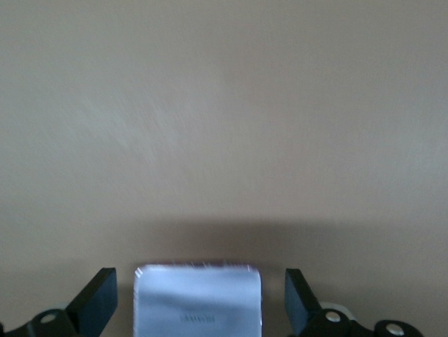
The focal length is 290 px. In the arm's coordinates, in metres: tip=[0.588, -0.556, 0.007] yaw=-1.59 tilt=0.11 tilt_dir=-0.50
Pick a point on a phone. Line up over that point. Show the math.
Phone: pixel (198, 312)
Spot straight below the gripper: (201, 274)
Offset right in the image ≈ -0.002 m
Offset up in the image ≈ -0.018 m
Image right, in the arm's axes = (cos(yaw), sin(yaw)) = (cos(-1.59), sin(-1.59)) = (-0.019, -1.000)
Image up, in the arm's axes = (-sin(yaw), cos(yaw)) = (1.000, -0.019)
Move = offset right × image right + offset up × image up = -0.002 × (-0.019, -1.000) + (-0.018) × (1.000, -0.019) = (-0.018, 0.002) m
Goal = tip + move = (0.588, -0.556) + (-0.018, 0.002) = (0.570, -0.554) m
Length of the move = √((-0.018)² + 0.002²) = 0.018 m
Lined up already (within 0.02 m)? 0.018 < 0.02, so yes
